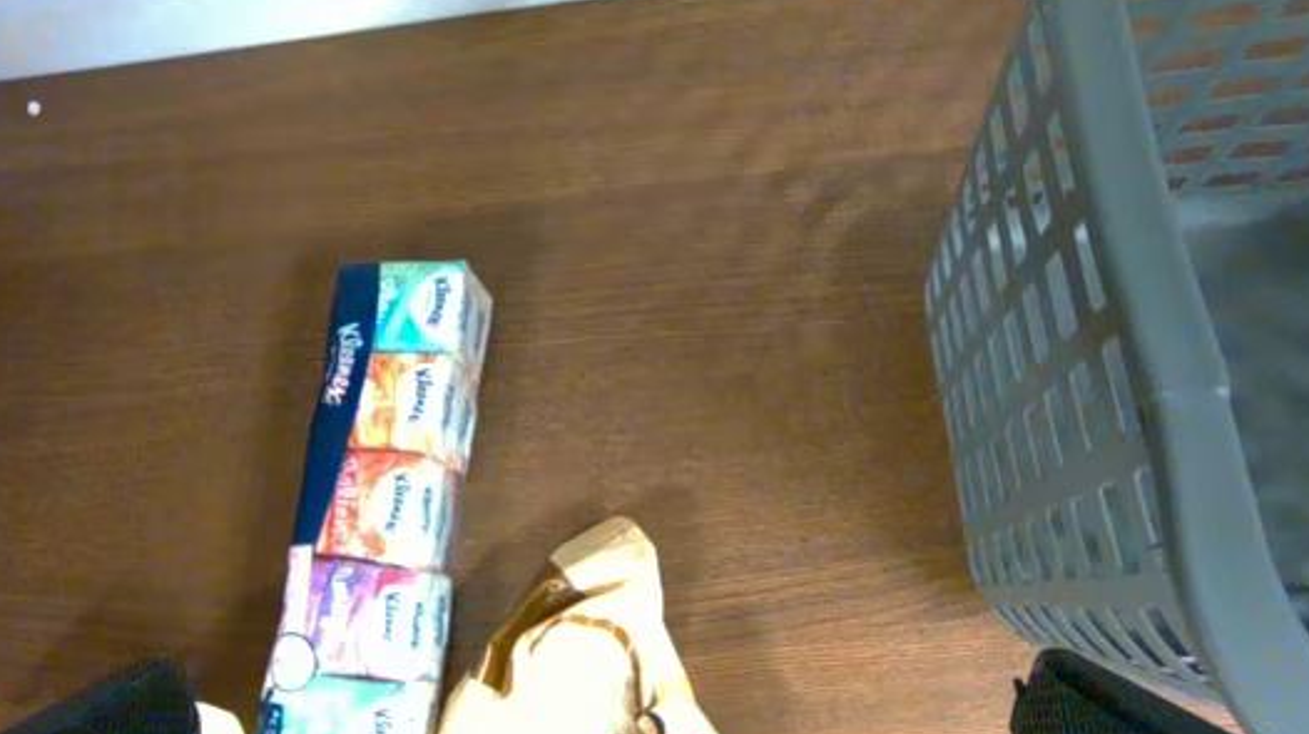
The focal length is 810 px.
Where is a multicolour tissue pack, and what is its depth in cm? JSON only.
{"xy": [381, 526], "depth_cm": 39.0}
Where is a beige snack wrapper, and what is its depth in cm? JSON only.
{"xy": [586, 697], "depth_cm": 38.6}
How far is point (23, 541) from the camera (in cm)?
47.2
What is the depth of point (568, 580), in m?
0.405
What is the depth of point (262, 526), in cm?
46.2
